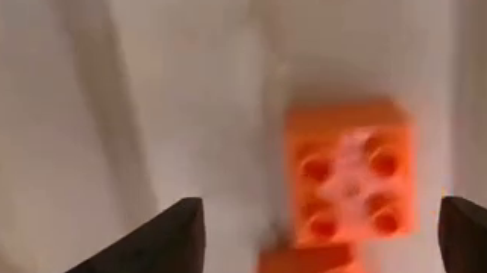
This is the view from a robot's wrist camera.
Query: Would the gripper still be short of the stray orange block at pixel (348,140) after advancing 0.0071 m in the direction it points? Yes or no?
Result: Yes
Query: Work out how far left or right the stray orange block at pixel (348,140) is from the claw. Use a full sentence.
Result: Laterally, the stray orange block at pixel (348,140) lies away from the gripper tips by 0.006 m right.
Query: Wrist camera view: which way, up or down, to aim the gripper at the stray orange block at pixel (348,140)? Use a full sentence.
Result: To line up on the stray orange block at pixel (348,140), the camera view shows the gripper should go up.
